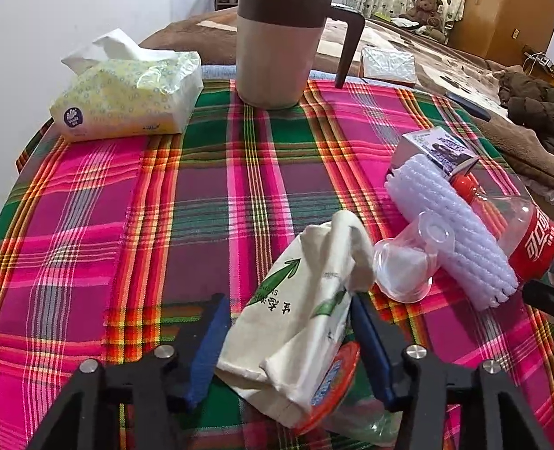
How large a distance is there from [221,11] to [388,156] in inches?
35.50

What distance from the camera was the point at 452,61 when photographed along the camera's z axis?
961mm

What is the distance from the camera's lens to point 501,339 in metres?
0.121

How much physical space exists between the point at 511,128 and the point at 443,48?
1.113 meters

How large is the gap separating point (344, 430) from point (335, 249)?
0.277 ft

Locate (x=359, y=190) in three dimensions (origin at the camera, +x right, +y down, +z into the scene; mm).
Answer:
(59, -25, 188)

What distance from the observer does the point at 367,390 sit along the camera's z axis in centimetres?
10.6

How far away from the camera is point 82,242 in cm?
13.8

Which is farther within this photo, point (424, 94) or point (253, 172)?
point (424, 94)

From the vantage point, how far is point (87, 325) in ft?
0.359

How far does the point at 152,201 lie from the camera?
164 mm

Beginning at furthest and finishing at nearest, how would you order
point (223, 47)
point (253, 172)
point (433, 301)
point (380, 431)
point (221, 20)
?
point (221, 20) > point (223, 47) > point (253, 172) > point (433, 301) > point (380, 431)

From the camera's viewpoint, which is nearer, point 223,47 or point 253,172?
point 253,172

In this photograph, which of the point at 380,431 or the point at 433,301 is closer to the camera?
the point at 380,431

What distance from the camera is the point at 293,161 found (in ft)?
0.663

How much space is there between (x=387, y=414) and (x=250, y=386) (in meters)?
0.067

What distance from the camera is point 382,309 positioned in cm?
13.4

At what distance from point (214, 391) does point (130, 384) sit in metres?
0.050

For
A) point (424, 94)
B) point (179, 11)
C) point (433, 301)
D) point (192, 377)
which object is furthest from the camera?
point (179, 11)

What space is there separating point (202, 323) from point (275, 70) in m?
0.219

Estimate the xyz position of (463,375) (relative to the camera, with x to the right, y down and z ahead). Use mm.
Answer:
(58, 47, 60)

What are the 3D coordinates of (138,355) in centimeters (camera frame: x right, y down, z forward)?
(-6.6, 6.1, 10.6)

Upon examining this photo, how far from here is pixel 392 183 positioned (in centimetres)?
15.9
